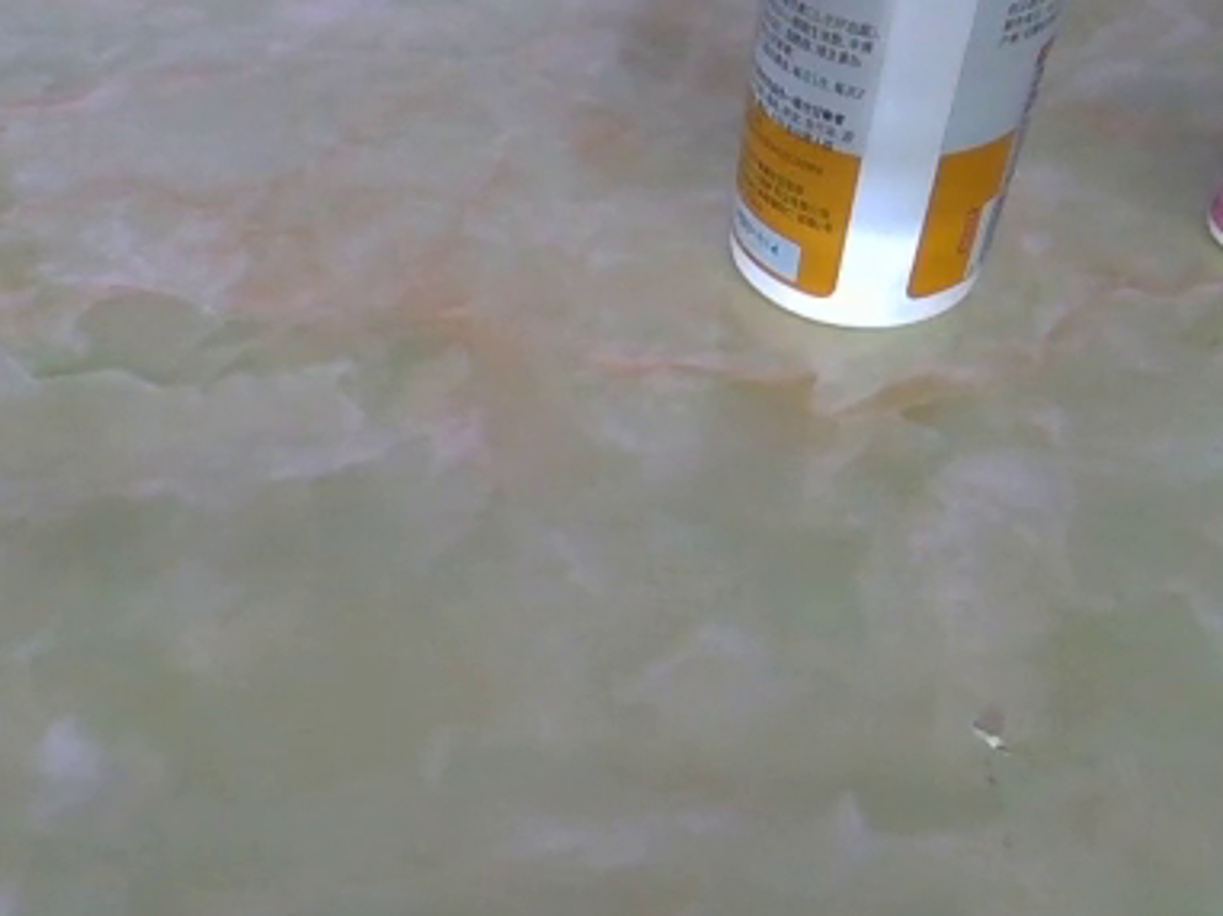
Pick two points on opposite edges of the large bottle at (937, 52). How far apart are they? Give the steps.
True size: about 4.7 cm
Edge pixels: (756, 32), (1042, 65)
Size in pixels = sqrt((1042 - 756)^2 + (65 - 32)^2) = 288 px
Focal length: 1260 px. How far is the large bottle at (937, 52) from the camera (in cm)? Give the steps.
Distance from the camera = focal length * true size / size in pixels = 1260 * 4.7 / 288 = 20.6 cm
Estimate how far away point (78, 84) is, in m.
0.327
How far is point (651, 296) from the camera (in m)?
0.255
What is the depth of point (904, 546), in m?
0.209
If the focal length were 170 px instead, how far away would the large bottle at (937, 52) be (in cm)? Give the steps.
Distance from the camera = focal length * true size / size in pixels = 170 * 4.7 / 288 = 2.8 cm
